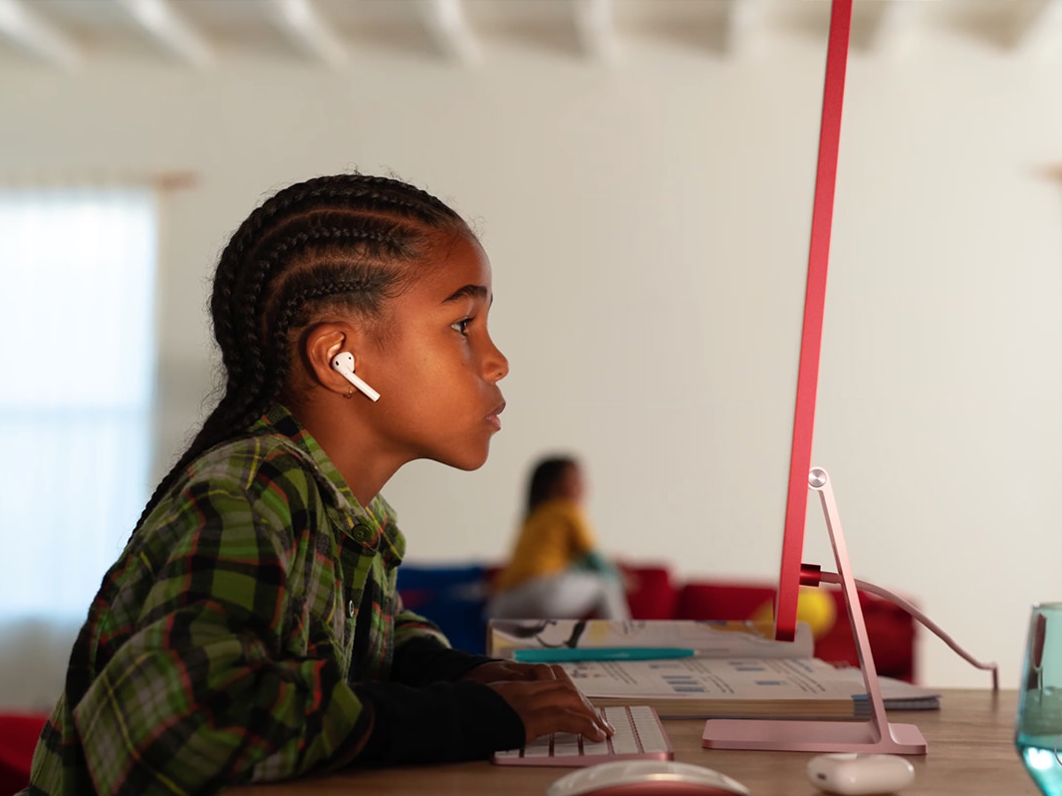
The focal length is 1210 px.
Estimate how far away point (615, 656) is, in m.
1.251
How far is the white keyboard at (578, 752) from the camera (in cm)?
84.9
